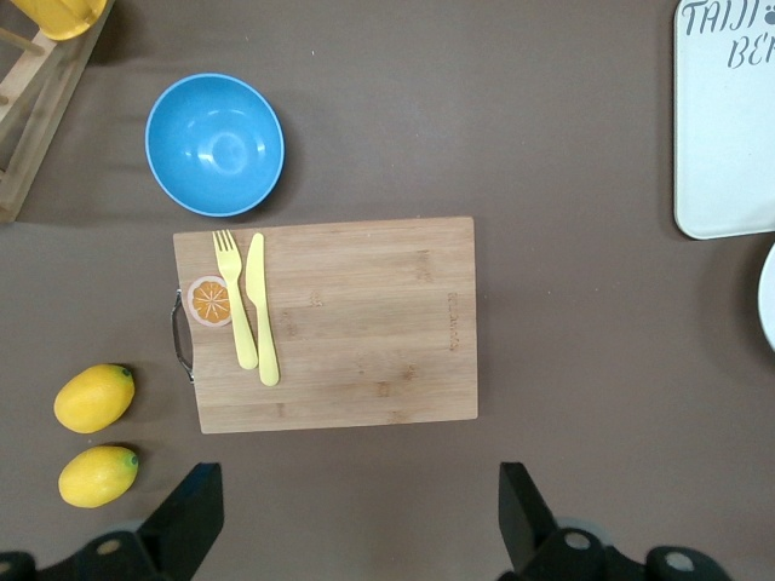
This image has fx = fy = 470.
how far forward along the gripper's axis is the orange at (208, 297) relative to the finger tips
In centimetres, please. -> 35.7 cm
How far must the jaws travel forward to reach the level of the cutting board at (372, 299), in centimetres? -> 36.3 cm
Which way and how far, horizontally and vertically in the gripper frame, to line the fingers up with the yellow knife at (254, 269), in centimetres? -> 13.9 cm left, then 6.0 cm up
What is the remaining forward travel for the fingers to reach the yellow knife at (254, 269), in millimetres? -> 355 mm
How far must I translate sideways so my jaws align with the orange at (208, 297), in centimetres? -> 19.2 cm left
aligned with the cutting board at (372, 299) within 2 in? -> Yes
